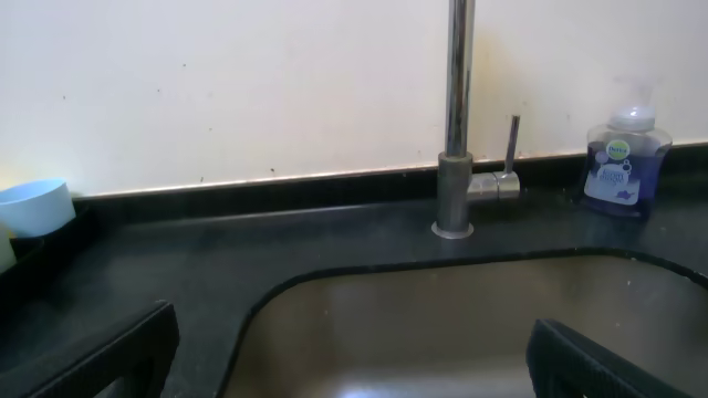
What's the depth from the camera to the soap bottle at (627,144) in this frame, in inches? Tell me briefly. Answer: The depth of the soap bottle at (627,144) is 15.9 in.
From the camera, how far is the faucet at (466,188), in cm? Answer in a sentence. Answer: The estimated depth of the faucet at (466,188) from the camera is 39.5 cm.
